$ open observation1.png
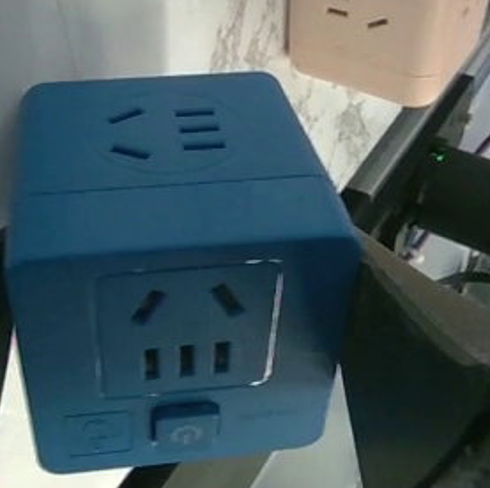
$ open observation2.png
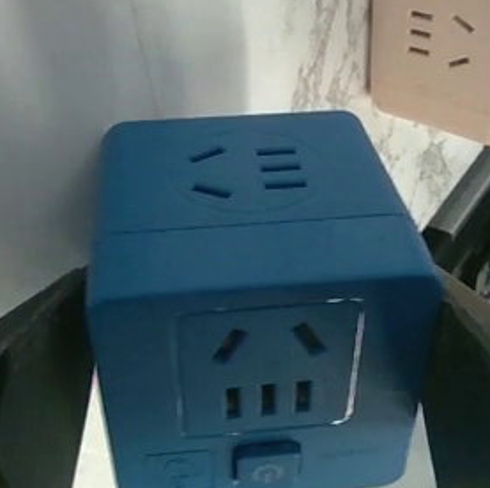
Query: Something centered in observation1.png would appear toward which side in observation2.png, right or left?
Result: right
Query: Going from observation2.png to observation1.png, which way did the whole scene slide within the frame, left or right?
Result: left
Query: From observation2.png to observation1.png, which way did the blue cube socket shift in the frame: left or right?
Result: left
